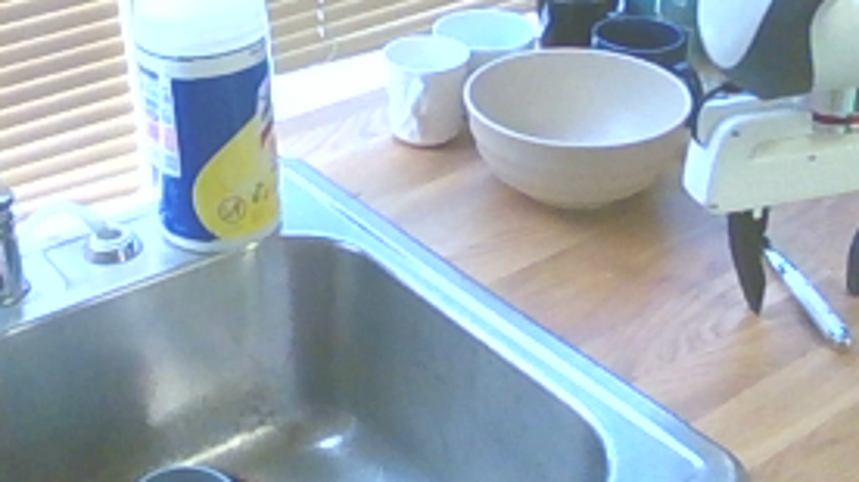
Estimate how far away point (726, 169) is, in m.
0.833
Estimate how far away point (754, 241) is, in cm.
87.0
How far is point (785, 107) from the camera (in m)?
0.825
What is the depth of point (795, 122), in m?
0.827
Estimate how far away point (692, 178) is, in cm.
84.9
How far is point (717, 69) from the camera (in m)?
0.719
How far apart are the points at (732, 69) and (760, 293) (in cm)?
26.4
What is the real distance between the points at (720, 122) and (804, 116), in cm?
5.8
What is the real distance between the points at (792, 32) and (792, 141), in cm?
19.7
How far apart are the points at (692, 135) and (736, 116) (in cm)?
3.1
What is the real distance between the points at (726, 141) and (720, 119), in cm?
1.5
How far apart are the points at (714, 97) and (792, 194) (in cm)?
9.5
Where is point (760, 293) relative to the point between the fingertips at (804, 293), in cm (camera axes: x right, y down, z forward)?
-4.1, -0.4, -2.2
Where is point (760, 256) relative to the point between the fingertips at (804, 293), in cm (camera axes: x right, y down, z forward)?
-4.7, -3.3, -3.6
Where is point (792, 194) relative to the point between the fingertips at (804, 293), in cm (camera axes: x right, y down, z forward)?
-3.5, -8.1, -6.2
